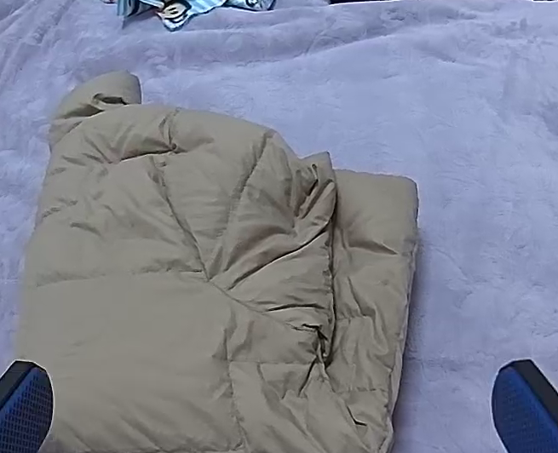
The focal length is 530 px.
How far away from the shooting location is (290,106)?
1.826 ft

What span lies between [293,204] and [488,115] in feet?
0.893

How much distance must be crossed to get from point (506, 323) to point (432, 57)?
0.333 meters

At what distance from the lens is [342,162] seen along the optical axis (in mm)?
502

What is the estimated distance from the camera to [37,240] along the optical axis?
14.95 inches

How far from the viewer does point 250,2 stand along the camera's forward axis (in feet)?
2.200

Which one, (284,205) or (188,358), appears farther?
(284,205)

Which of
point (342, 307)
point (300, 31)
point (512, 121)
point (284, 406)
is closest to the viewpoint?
point (284, 406)

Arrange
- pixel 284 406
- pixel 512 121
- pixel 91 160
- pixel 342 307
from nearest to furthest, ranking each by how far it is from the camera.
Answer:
pixel 284 406 → pixel 342 307 → pixel 91 160 → pixel 512 121

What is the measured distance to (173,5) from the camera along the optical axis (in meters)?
0.686

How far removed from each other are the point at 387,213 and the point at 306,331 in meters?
0.120

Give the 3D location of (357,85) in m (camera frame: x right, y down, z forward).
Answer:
(0.088, -0.157, 0.564)

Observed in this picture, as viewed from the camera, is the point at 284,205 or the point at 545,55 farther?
the point at 545,55

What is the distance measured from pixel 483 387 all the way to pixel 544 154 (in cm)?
25.2

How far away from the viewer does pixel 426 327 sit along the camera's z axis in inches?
15.21

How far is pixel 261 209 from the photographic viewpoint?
359 mm

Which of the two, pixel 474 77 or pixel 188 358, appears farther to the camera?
pixel 474 77

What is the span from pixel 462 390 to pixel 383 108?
307 millimetres

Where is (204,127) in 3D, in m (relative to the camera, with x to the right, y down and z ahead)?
(-0.057, -0.076, 0.395)

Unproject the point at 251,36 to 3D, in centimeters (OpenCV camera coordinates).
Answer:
(-3.3, -23.6, 61.9)

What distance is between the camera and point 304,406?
283mm

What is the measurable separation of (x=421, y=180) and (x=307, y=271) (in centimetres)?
18.9

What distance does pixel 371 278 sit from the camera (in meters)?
0.347
